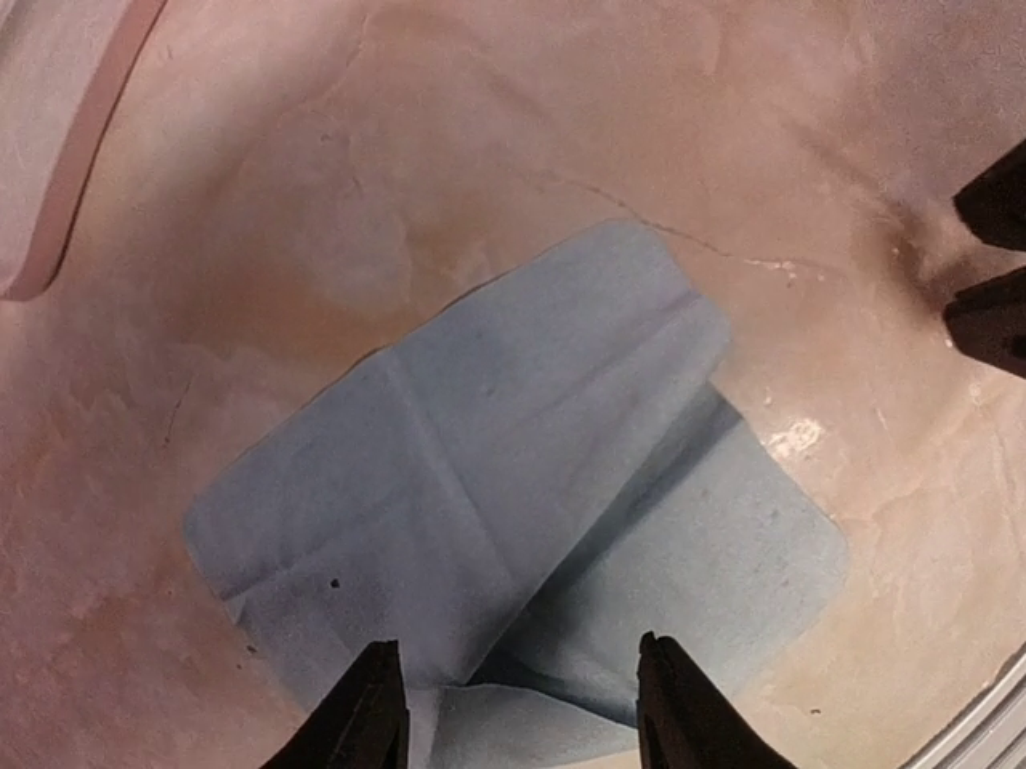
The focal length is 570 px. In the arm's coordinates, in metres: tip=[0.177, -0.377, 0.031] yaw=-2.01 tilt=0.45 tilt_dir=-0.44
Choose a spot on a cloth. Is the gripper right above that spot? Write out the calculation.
Cloth: pixel (529, 487)
Spot straight below the gripper: (520, 612)
Error right in the picture ~ 0.003 m
Error up in the picture ~ 0.029 m
Picture right, in the arm's axes = (cos(yaw), sin(yaw)) = (cos(-2.01), sin(-2.01)) = (-0.425, -0.905)
Picture up, in the arm's axes = (-sin(yaw), cos(yaw)) = (0.905, -0.425)
Move = error right * picture right + error up * picture up = 0.003 * (-0.425, -0.905) + 0.029 * (0.905, -0.425) = (0.025, -0.015) m
Target = tip + move = (0.177, -0.377) + (0.025, -0.015) = (0.202, -0.392) m
Distance to move = sqrt(0.025**2 + (-0.015)**2) = 0.029 m
Lined up (within 0.02 m)? 0.029 >= 0.02, so no
